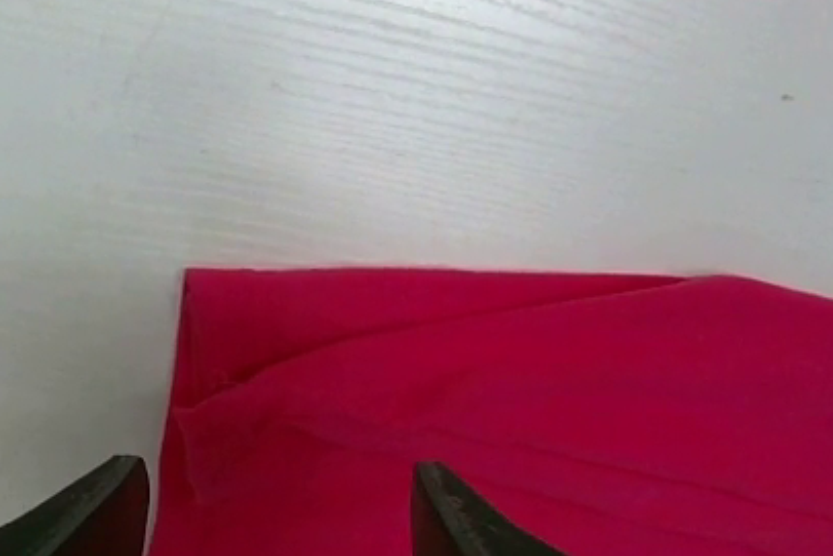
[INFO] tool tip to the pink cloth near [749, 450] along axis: 6.8 cm
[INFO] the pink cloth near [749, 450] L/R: right
